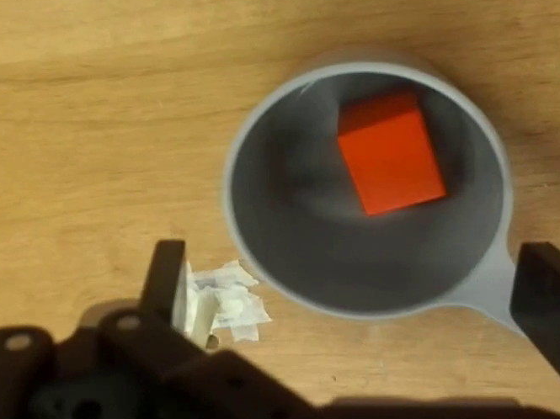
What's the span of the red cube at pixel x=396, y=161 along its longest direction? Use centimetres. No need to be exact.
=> That's around 4 centimetres.
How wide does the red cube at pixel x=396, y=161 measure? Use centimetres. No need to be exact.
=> It measures about 3 centimetres.
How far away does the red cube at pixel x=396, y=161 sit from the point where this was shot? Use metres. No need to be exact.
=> Close to 0.20 metres.
